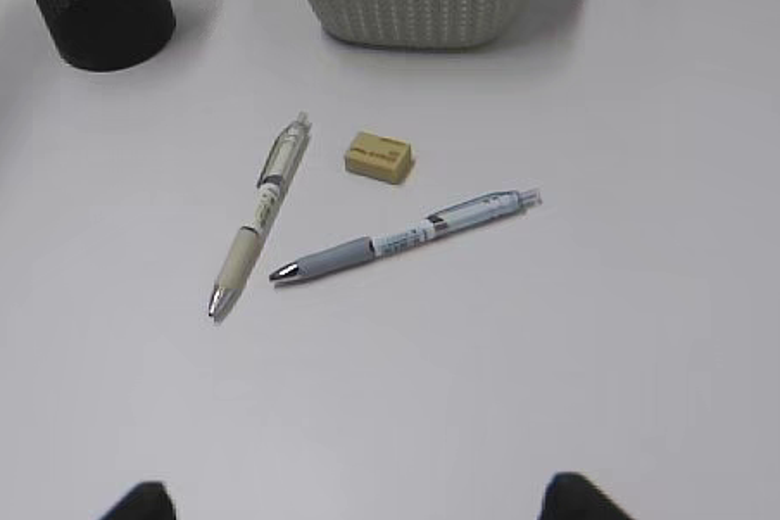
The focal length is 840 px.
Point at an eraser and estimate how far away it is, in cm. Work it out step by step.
Position in the image: (377, 154)
Edges: (349, 149), (412, 166)
Apparent size = sqrt((412 - 349)^2 + (166 - 149)^2) = 65 px
Real size ≈ 3.5 cm
Depth = focal length * real size / apparent size = 840 * 3.5 / 65 = 45.2 cm
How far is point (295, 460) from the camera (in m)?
0.37
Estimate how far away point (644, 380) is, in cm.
37.2
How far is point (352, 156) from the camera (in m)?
0.45
